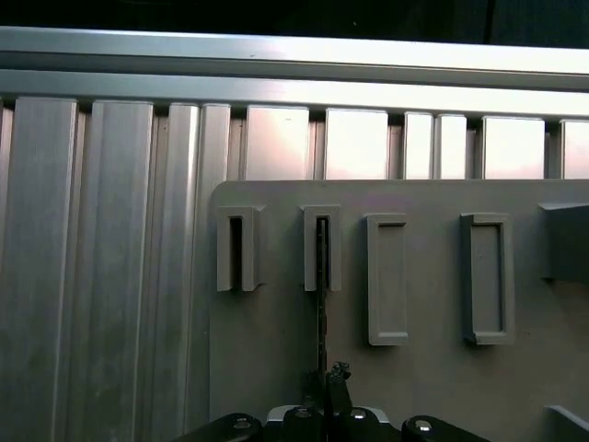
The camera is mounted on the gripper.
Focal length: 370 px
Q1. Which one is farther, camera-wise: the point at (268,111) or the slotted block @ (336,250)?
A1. the point at (268,111)

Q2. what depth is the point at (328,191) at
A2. 17.5cm

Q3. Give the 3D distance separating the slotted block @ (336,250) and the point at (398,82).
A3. 9.5cm

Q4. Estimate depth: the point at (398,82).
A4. 18.3cm

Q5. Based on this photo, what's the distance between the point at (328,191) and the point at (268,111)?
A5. 5.0cm

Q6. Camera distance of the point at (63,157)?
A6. 18.0cm

